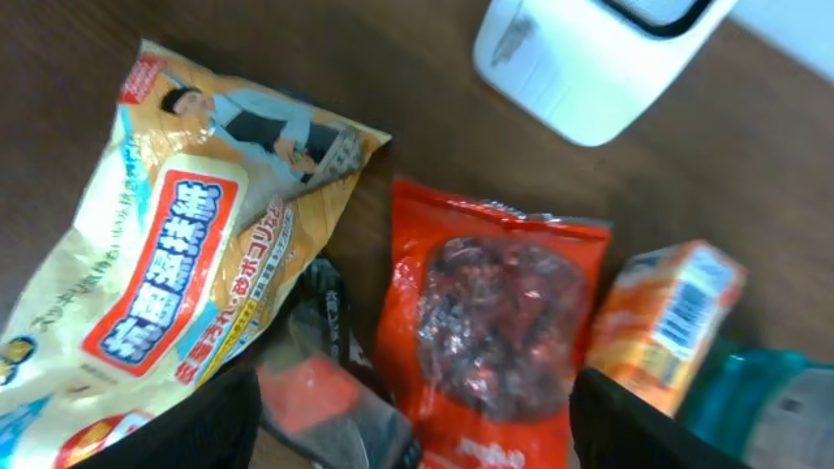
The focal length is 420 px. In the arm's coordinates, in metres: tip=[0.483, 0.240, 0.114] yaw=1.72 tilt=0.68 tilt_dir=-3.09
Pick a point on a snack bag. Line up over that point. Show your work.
Snack bag: pixel (478, 357)
Going straight down, the gripper lands at: (397, 365)
Error right in the picture ≈ 0.034 m
Error up in the picture ≈ 0.004 m
Picture right, in the arm's axes = (cos(yaw), sin(yaw)) = (cos(1.72), sin(1.72)) = (-0.149, 0.989)
Picture up, in the arm's axes = (-sin(yaw), cos(yaw)) = (-0.989, -0.149)
Move = error right × picture right + error up × picture up = 0.034 × (-0.149, 0.989) + 0.004 × (-0.989, -0.149) = (-0.009, 0.033) m
New position = tip + move = (0.483, 0.240) + (-0.009, 0.033) = (0.474, 0.273) m
Length of the move = √((-0.009)² + 0.033²) = 0.034 m
Lined up already (within 0.02 m)? 0.034 ≥ 0.02, so no
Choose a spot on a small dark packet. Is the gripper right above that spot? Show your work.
Small dark packet: pixel (362, 443)
Going straight down, the gripper lands at: (397, 365)
Error right in the picture ≈ -0.013 m
Error up in the picture ≈ -0.025 m
Picture right, in the arm's axes = (cos(yaw), sin(yaw)) = (cos(1.72), sin(1.72)) = (-0.149, 0.989)
Picture up, in the arm's axes = (-sin(yaw), cos(yaw)) = (-0.989, -0.149)
Move = error right × picture right + error up × picture up = -0.013 × (-0.149, 0.989) + (-0.025) × (-0.989, -0.149) = (0.027, -0.009) m
New position = tip + move = (0.483, 0.240) + (0.027, -0.009) = (0.510, 0.231) m
Length of the move = √(0.027² + (-0.009)²) = 0.028 m
Lined up (within 0.02 m)? 0.028 ≥ 0.02, so no
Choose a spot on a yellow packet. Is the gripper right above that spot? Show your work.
Yellow packet: pixel (679, 284)
Going straight down, the gripper lands at: (397, 365)
Error right in the picture ≈ 0.114 m
Error up in the picture ≈ 0.033 m
Picture right, in the arm's axes = (cos(yaw), sin(yaw)) = (cos(1.72), sin(1.72)) = (-0.149, 0.989)
Picture up, in the arm's axes = (-sin(yaw), cos(yaw)) = (-0.989, -0.149)
Move = error right × picture right + error up × picture up = 0.114 × (-0.149, 0.989) + 0.033 × (-0.989, -0.149) = (-0.050, 0.108) m
New position = tip + move = (0.483, 0.240) + (-0.050, 0.108) = (0.433, 0.348) m
Length of the move = √((-0.050)² + 0.108²) = 0.119 m
Lined up (within 0.02 m)? 0.119 ≥ 0.02, so no
